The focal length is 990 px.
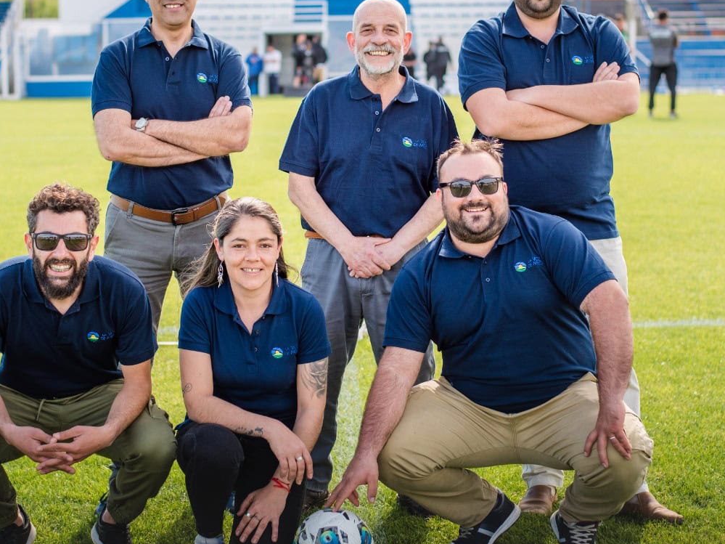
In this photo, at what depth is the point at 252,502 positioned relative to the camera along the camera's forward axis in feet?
11.8

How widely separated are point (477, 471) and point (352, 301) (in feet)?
3.39

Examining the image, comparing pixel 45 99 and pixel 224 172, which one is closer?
pixel 224 172

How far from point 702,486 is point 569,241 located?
125cm

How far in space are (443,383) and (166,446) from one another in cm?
110

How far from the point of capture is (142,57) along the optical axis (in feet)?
14.5

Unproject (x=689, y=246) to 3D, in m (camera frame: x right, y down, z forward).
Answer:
(2.87, -0.23, 8.83)

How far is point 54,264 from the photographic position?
11.7 ft

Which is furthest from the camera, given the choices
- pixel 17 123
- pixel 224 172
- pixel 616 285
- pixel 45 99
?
pixel 45 99

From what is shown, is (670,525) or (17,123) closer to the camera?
(670,525)

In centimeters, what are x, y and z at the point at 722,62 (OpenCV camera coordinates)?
(1357, -790, 3778)

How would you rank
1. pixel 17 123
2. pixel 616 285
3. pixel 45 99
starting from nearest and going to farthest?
pixel 616 285 → pixel 17 123 → pixel 45 99

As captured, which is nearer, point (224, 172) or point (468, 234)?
point (468, 234)

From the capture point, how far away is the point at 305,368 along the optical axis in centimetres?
372

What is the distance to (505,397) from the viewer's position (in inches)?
149

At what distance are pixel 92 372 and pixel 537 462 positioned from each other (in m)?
1.74

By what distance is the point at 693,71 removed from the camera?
123 feet

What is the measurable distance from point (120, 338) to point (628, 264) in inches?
213

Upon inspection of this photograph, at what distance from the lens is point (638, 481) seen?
3.61m

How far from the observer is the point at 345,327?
4257mm

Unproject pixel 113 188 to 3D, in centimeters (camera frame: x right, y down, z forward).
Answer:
(-113, -38, 446)

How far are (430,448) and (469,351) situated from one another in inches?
15.4

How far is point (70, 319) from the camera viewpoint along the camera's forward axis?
3.65 metres
